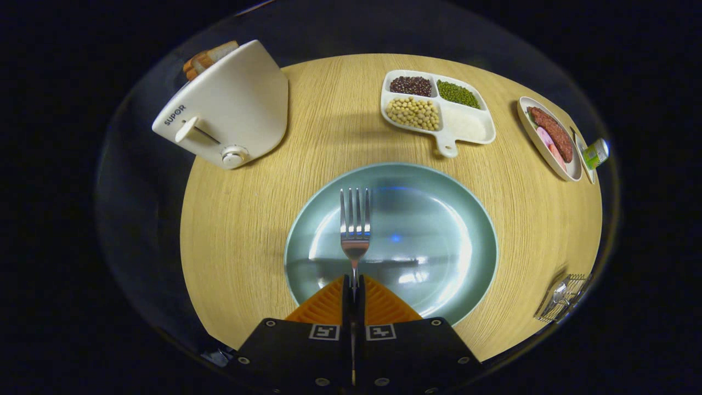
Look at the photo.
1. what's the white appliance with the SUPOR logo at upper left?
a toaster
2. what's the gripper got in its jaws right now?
a metal fork
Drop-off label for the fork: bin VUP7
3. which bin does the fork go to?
bin VUP7
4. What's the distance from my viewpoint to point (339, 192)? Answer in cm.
17.2 cm
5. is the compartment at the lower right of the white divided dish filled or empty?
It looks empty.
